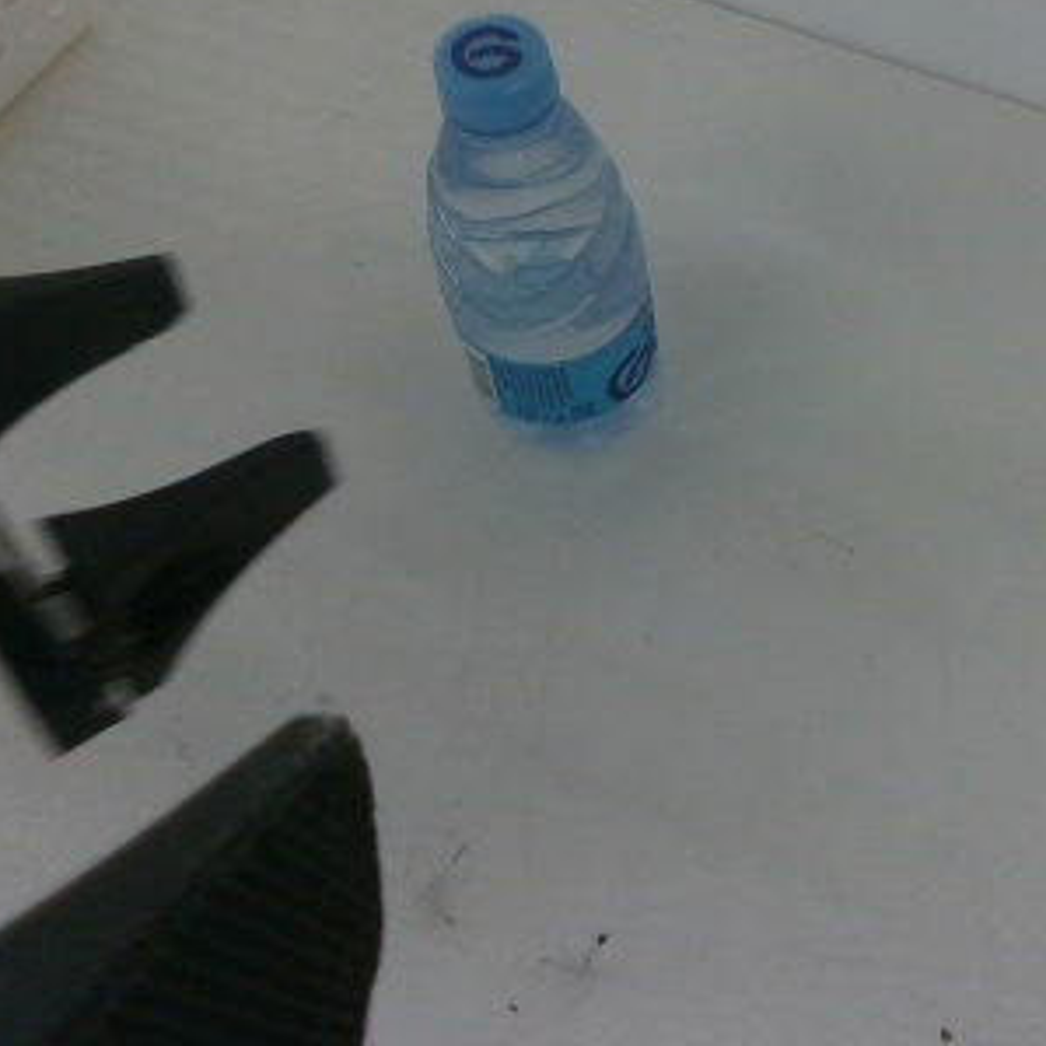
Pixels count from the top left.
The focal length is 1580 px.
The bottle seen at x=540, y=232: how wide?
6.1 centimetres.
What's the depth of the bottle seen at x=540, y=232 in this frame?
46.2 centimetres.
